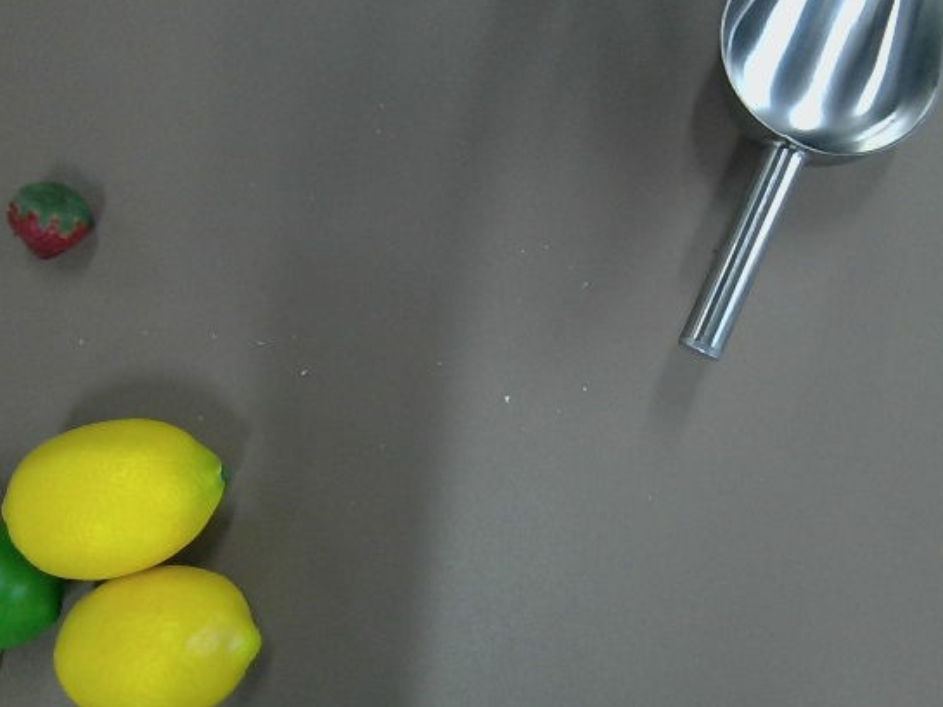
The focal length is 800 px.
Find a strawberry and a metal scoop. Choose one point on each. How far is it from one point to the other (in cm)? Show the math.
Strawberry: at (51, 216), depth ≈ 34.9 cm
Metal scoop: at (838, 19), depth ≈ 34.9 cm
Difference across the image ≈ 35.4 cm
Depth difference = 34.9 − 34.9 = 0.0 cm
Distance = √(difference across the image² + depth difference²) = √(35.4² + 0.0²) = 35.4 cm
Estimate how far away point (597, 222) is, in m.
0.378
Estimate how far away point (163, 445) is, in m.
0.342
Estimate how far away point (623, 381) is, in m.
0.382
